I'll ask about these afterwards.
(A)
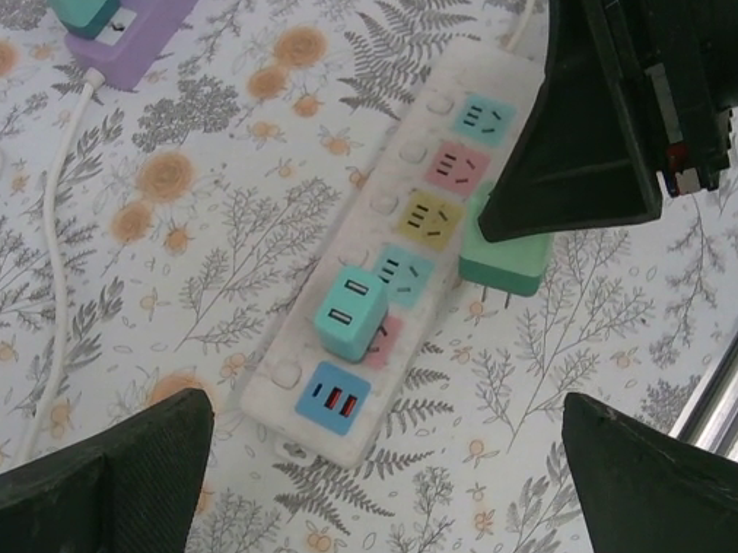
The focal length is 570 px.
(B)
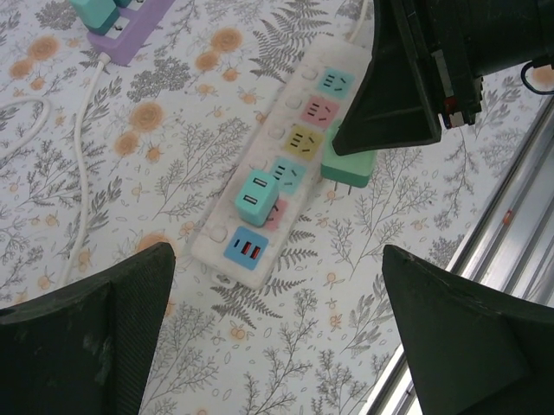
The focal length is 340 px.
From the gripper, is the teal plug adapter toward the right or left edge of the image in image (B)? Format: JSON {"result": "left"}
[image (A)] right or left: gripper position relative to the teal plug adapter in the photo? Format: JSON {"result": "right"}
